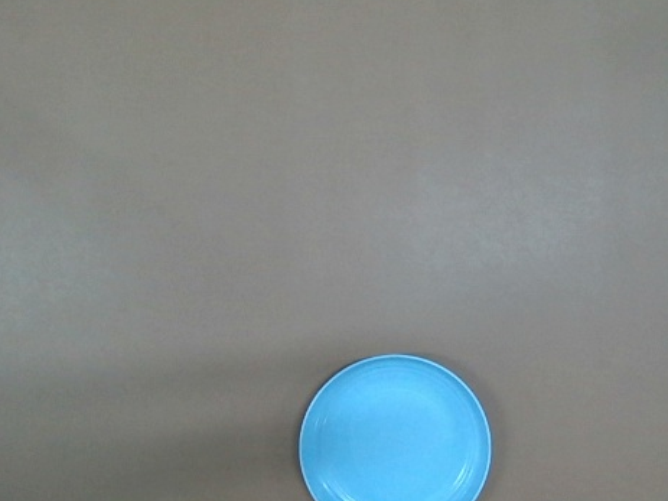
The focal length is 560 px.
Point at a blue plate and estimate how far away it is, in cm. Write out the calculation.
Location: (396, 433)
Opposite edges: (300, 449), (489, 449)
Size in pixels = 489 - 300 = 189 px
Physical size ≈ 19.5 cm
Depth = focal length · physical size / size in pixels = 560 · 19.5 / 189 = 57.8 cm
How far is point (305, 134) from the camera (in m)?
0.580
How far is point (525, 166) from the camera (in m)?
0.587
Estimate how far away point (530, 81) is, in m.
0.583
